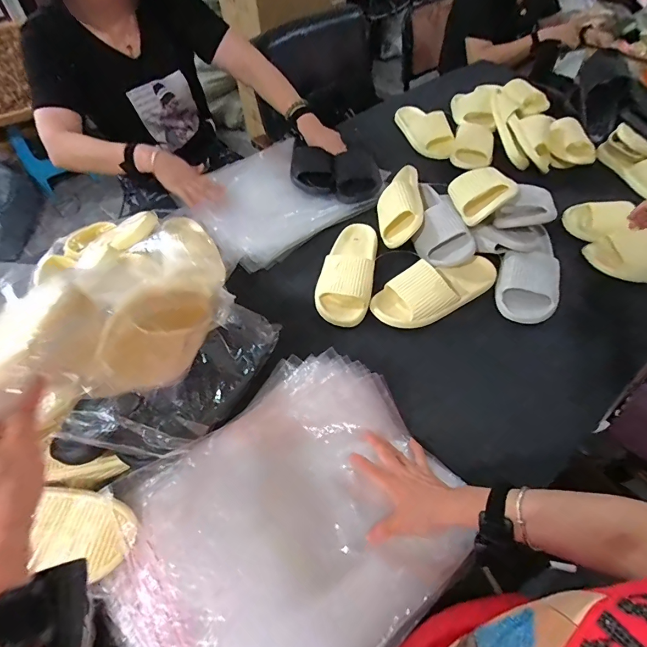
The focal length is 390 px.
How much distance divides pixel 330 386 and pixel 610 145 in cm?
100.4

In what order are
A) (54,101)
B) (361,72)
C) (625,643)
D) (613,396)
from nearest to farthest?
1. (625,643)
2. (613,396)
3. (54,101)
4. (361,72)

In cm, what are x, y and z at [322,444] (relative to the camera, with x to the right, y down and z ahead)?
(-0.2, 17.0, 55.2)

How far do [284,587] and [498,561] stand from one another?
0.254 meters

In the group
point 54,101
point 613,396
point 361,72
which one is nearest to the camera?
point 613,396

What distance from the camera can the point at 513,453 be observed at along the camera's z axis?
2.253 feet

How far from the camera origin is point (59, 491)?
50.2 cm

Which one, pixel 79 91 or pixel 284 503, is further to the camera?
pixel 79 91

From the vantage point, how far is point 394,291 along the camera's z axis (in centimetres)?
75.9

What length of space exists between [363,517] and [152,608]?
10.47 inches

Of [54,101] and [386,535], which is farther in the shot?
[54,101]

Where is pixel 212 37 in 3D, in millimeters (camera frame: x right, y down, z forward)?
(-302, -778, 1069)

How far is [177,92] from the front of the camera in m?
1.063

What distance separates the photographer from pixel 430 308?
28.84 inches

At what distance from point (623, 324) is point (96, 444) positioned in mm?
902

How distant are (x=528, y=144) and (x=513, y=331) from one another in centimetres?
54.4

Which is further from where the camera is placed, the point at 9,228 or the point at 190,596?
the point at 9,228

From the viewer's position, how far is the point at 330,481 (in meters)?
0.533

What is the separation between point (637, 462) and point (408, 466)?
2.110 ft

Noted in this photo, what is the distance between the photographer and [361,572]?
0.476 metres

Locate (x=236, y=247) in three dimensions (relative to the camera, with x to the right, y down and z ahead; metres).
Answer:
(-0.185, -0.162, 0.838)

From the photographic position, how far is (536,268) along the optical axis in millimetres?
758

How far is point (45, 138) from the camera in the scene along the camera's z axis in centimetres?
87.5
